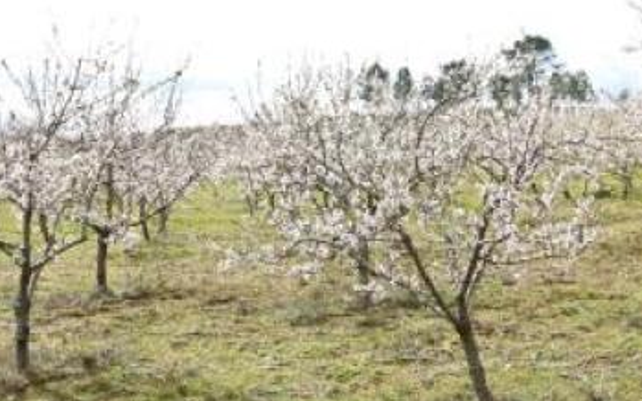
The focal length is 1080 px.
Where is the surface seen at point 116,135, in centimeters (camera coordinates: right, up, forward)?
(-434, 139, 2318)

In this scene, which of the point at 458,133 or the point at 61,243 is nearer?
the point at 61,243

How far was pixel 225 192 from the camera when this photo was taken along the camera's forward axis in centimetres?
6297

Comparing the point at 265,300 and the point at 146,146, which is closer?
the point at 265,300

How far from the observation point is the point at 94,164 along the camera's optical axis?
20963 mm

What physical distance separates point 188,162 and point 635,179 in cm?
2581

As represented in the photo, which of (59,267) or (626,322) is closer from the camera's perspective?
(626,322)

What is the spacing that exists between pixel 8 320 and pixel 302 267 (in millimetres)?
11737

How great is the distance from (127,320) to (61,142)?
4055mm

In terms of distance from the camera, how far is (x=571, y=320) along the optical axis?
19.7m

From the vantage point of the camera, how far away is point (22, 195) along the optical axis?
19.1 meters

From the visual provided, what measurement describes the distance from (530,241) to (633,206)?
27121 millimetres

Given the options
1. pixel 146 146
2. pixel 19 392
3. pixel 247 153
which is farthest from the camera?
pixel 247 153

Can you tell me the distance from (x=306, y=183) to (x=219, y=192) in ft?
148

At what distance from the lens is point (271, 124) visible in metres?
29.2

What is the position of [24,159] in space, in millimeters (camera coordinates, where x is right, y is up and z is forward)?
(-5225, 728, 19318)

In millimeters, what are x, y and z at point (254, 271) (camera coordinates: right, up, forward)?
(-1752, -1882, 28662)

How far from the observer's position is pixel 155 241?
37.3m

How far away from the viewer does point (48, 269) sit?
107 ft

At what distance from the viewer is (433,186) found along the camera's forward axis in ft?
59.1

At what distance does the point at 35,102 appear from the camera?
66.1 feet

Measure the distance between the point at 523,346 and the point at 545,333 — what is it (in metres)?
1.01

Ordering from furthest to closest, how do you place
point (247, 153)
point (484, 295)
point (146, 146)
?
point (247, 153) > point (146, 146) > point (484, 295)
